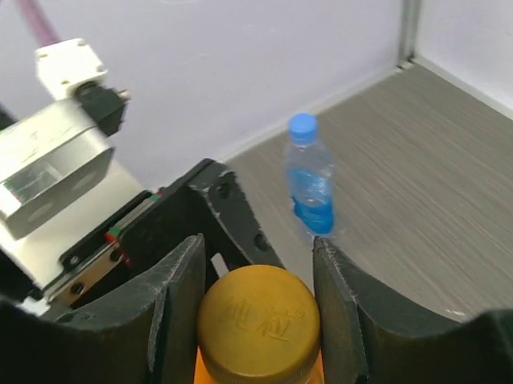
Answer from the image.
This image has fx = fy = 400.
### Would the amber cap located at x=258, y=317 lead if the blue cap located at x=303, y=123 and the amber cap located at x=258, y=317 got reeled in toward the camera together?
yes

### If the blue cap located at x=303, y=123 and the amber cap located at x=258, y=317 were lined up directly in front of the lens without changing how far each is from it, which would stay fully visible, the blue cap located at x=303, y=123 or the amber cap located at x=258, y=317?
the amber cap

